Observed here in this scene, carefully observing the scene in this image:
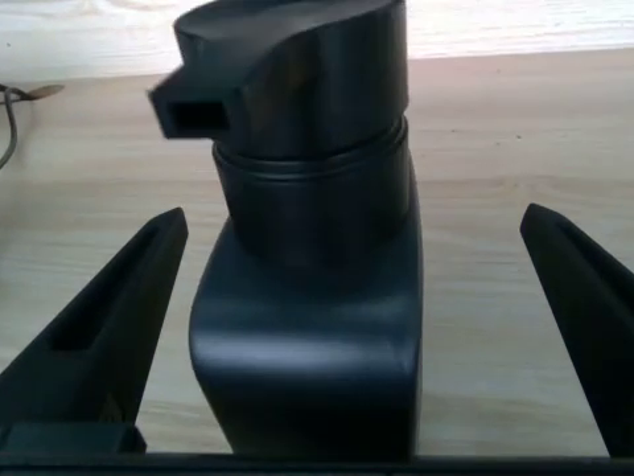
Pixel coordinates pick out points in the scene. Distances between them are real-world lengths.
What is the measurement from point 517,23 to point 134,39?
0.397 meters

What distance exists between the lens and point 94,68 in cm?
52.2

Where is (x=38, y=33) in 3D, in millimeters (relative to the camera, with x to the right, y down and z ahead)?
(-324, -238, 511)

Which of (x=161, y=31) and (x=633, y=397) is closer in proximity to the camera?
(x=633, y=397)

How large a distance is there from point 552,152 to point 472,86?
108 millimetres

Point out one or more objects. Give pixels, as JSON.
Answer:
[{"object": "bottle", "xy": [300, 265]}]

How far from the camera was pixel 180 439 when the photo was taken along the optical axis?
16.8cm

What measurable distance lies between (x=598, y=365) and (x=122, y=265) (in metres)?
0.102

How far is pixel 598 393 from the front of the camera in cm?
8.7

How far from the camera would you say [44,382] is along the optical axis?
0.069 m

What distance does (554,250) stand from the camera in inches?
4.13

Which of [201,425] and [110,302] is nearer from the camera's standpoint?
[110,302]

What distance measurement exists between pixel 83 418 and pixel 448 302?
0.175m

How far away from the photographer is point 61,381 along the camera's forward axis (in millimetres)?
69

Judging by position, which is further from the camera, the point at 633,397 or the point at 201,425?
the point at 201,425

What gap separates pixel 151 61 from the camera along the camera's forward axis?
1.640ft

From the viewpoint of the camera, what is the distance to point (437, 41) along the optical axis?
15.81 inches

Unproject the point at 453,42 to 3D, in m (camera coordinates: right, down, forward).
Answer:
(0.127, -0.181, 0.400)
